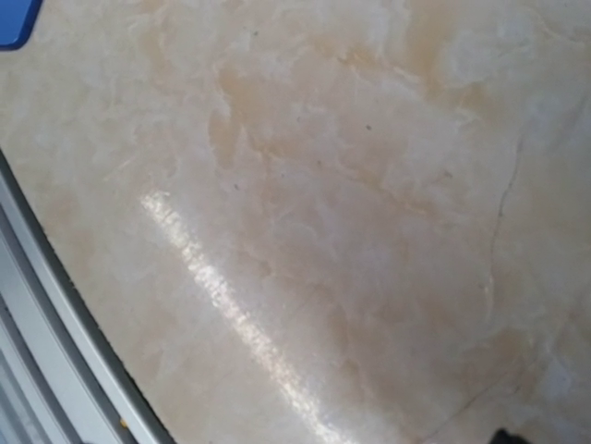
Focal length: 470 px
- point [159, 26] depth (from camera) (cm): 24
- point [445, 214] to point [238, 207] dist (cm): 9
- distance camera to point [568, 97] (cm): 18
